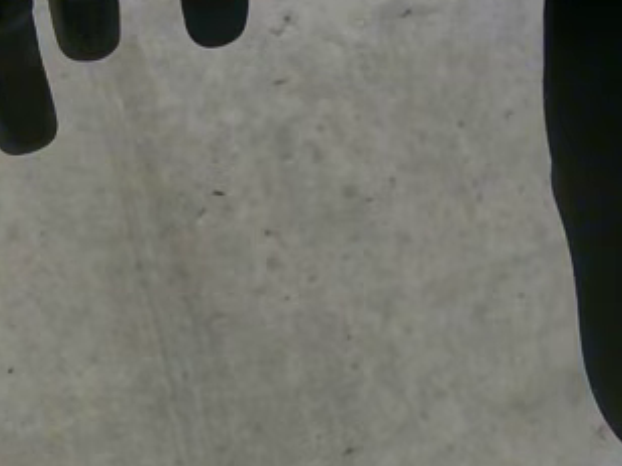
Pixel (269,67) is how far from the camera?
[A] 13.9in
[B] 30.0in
B
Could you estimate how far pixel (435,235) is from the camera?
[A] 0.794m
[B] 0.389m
A
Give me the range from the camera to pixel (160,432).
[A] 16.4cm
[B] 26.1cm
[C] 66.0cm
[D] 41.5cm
C
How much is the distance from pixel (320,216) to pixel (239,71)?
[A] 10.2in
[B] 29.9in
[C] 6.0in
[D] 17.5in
C
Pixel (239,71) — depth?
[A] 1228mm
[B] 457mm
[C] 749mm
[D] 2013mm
C
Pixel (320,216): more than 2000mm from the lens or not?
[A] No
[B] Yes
A
